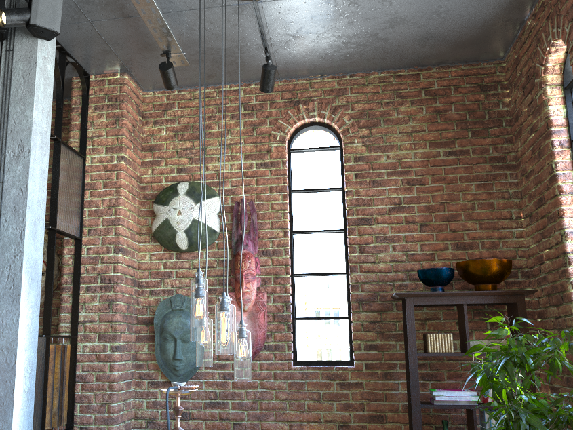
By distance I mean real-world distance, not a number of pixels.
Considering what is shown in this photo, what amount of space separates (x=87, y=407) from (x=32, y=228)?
147 centimetres

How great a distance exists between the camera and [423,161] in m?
4.31

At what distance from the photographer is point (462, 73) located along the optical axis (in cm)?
441

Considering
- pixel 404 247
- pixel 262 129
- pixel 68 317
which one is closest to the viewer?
pixel 68 317

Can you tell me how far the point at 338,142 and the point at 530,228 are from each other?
142 centimetres

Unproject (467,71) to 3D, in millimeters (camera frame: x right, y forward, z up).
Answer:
(1277, 4409, 1022)

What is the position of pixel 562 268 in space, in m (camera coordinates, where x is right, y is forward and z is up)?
(1.53, 3.51, -0.30)

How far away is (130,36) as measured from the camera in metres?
3.80

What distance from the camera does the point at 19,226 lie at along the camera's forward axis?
9.42ft

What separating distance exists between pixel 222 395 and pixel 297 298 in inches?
33.5

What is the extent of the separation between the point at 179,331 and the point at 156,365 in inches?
12.7

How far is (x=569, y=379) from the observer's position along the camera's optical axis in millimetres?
3459

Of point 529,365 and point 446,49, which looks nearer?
point 529,365

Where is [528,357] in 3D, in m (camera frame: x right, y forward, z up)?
(1.04, 2.72, -0.62)

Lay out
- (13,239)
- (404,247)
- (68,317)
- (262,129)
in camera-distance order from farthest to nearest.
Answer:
(262,129) → (404,247) → (68,317) → (13,239)

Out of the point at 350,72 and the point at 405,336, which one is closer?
the point at 405,336

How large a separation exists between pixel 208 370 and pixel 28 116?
2.13 m

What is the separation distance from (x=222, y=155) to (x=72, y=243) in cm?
127

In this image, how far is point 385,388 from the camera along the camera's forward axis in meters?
4.02

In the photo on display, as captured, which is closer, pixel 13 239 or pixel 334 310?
pixel 13 239

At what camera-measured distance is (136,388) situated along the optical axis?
4156 millimetres

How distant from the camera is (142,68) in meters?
4.24

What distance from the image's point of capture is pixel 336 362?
13.6 ft
